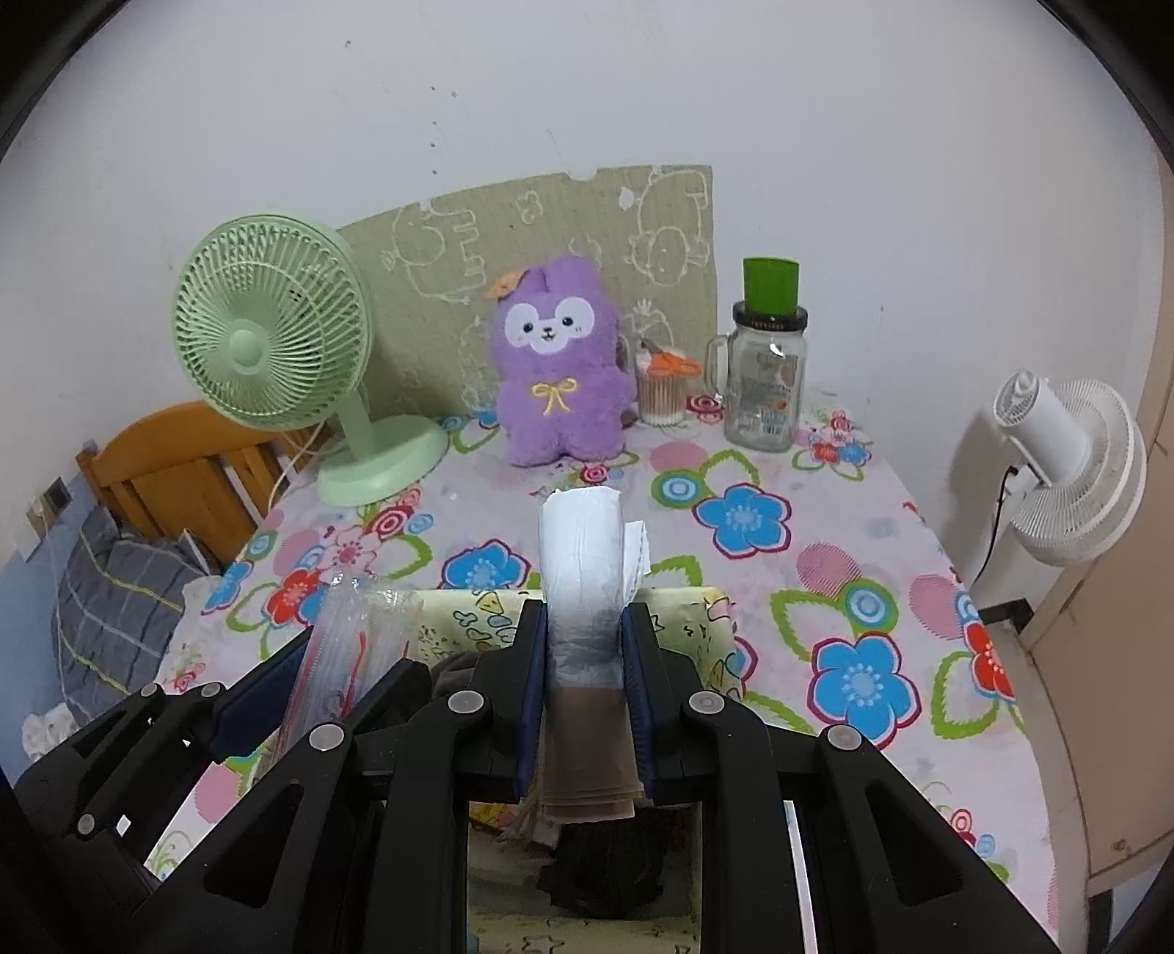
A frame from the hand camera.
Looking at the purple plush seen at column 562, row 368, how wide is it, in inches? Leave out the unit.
5.1
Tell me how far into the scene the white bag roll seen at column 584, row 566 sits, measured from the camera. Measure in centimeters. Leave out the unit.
12.6
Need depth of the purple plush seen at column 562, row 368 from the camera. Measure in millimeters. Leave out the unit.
414
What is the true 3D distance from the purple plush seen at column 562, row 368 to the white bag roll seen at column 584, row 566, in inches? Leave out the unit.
12.7
